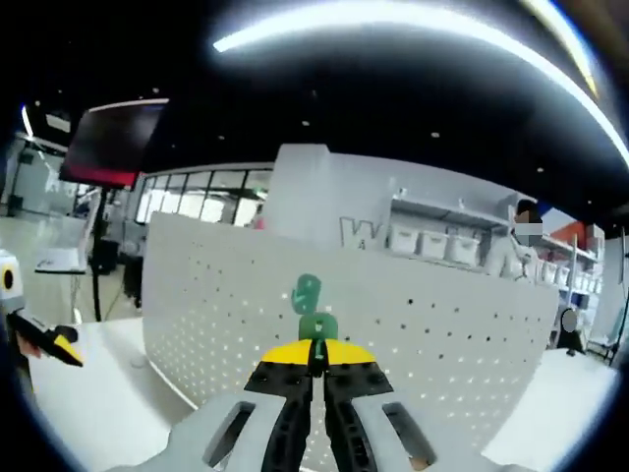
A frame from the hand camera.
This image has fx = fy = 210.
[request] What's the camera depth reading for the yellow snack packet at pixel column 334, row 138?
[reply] This image doesn't seem to have a yellow snack packet in it.
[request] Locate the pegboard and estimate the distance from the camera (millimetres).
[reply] column 423, row 334, 173 mm
